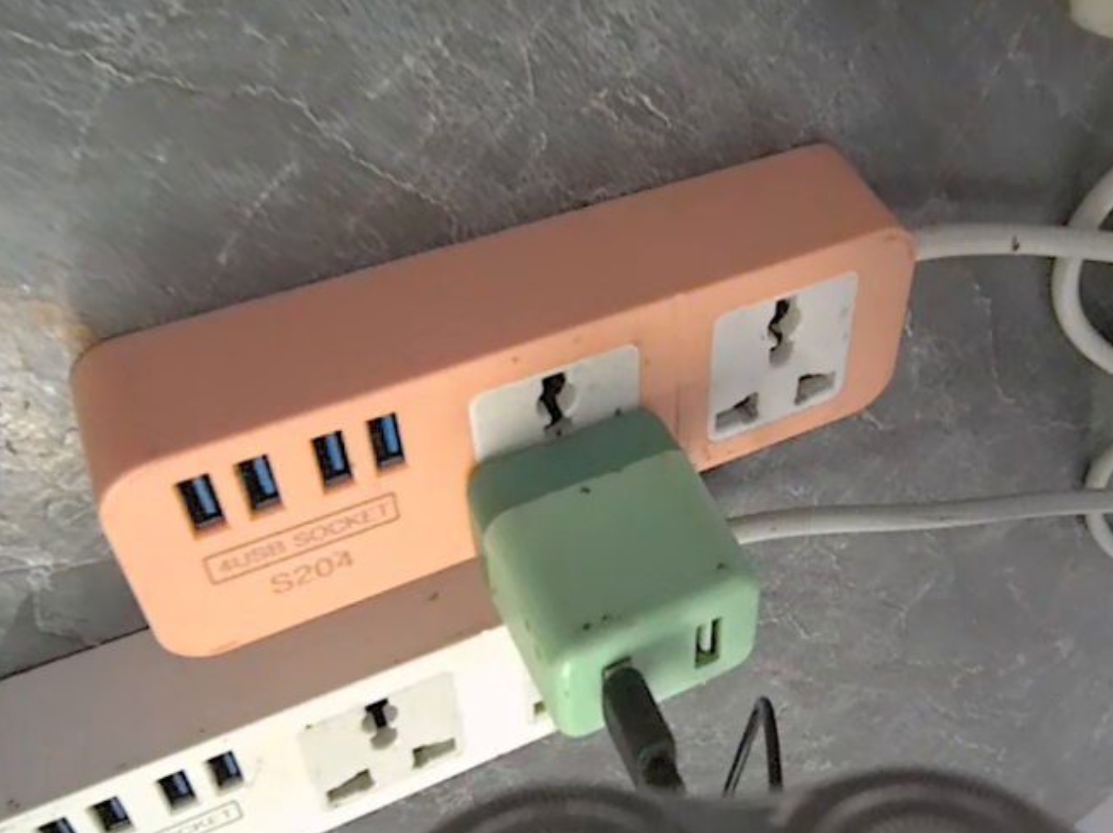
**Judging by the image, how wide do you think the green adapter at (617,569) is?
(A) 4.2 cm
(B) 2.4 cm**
(A) 4.2 cm

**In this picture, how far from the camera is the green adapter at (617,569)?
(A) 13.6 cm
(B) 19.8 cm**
(B) 19.8 cm

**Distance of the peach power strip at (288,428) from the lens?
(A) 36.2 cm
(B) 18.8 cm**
(B) 18.8 cm

